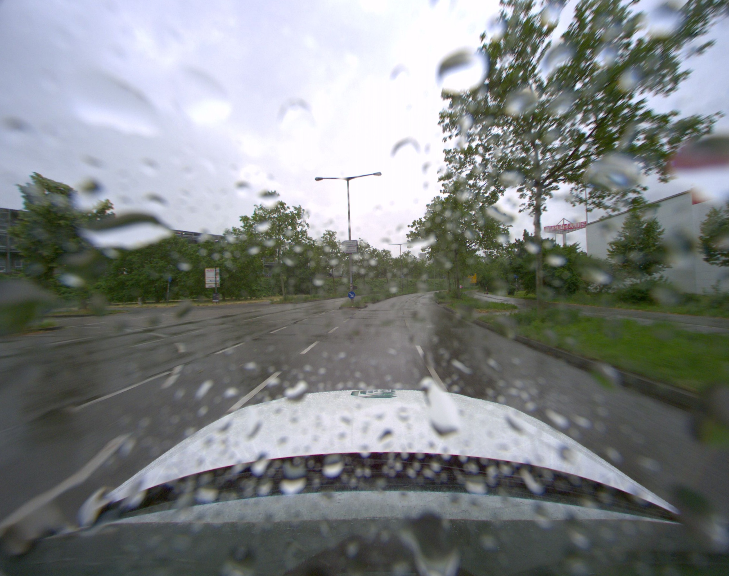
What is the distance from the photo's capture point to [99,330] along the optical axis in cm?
1084

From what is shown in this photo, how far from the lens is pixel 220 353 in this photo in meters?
6.42

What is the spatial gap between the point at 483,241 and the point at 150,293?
45.0 meters

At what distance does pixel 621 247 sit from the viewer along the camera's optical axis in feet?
77.3

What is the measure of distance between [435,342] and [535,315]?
4.49 metres

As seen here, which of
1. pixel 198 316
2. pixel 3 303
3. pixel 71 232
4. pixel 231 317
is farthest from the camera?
pixel 3 303

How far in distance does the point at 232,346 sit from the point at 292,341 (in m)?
1.54

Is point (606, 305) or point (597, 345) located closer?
point (597, 345)

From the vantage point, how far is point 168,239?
3842 cm

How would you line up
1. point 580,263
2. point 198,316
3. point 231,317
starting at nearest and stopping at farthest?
point 231,317, point 198,316, point 580,263

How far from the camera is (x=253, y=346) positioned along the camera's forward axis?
717cm

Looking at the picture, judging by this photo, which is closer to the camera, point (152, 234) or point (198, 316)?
point (198, 316)

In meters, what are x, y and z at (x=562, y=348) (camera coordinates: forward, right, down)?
(6.08, 4.29, 1.37)

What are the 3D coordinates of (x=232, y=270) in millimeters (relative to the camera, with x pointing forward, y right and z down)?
(38313, -19294, -2142)

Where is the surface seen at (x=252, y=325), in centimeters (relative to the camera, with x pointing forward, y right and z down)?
(1096, -472, 156)

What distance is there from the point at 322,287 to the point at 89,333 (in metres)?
61.3

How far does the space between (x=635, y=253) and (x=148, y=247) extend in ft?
194

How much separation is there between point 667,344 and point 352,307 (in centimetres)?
1637

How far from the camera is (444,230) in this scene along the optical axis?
22.8m

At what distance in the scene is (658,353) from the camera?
16.1ft

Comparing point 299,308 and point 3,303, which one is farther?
point 3,303

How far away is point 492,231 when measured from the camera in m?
22.8

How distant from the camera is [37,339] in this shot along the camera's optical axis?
883cm
